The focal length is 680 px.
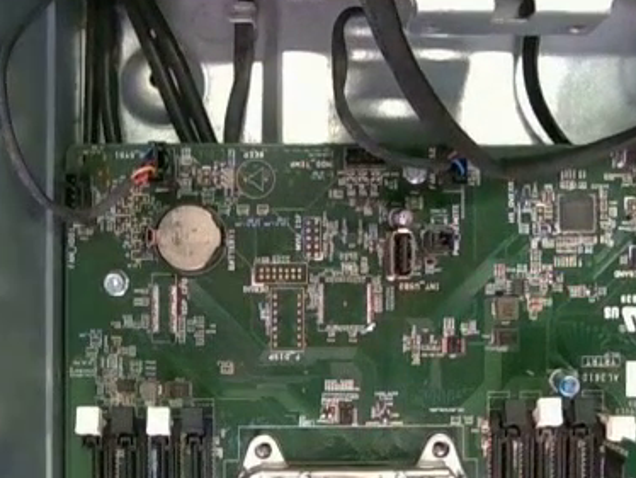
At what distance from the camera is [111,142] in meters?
0.23

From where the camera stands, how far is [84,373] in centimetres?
21.3

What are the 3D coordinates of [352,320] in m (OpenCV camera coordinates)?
(0.011, 0.026, 0.215)

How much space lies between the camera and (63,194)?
0.706ft

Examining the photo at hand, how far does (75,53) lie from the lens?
0.23 meters

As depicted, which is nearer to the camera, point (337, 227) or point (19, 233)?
point (19, 233)

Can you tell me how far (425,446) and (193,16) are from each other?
16.6 centimetres

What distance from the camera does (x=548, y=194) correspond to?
8.61 inches

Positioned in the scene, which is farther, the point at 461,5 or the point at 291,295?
the point at 291,295

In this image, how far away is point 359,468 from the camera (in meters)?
0.21

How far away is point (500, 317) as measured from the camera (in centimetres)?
21.4

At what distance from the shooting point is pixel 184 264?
8.26 inches

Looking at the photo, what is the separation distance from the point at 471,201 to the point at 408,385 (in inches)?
2.46

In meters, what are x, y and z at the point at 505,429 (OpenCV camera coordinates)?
(0.058, 0.058, 0.203)

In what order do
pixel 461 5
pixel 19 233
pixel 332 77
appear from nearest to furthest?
1. pixel 461 5
2. pixel 19 233
3. pixel 332 77

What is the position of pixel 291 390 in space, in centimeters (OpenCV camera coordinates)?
(-0.8, 4.9, 21.3)

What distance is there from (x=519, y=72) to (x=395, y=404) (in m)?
0.12

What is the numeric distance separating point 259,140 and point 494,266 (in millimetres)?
89

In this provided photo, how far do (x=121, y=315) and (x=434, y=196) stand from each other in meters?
0.11

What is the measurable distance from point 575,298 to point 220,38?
0.488 ft

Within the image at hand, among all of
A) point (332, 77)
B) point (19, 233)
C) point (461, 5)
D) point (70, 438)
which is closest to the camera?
point (461, 5)

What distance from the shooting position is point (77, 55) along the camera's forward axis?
0.23 meters

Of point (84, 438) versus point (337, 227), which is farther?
point (337, 227)
